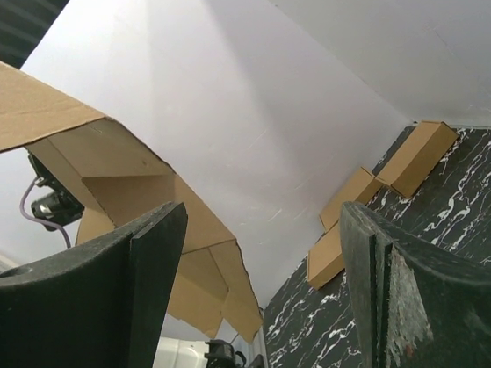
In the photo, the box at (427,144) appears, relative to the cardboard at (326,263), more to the right.
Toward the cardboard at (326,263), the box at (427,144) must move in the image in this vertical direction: down.
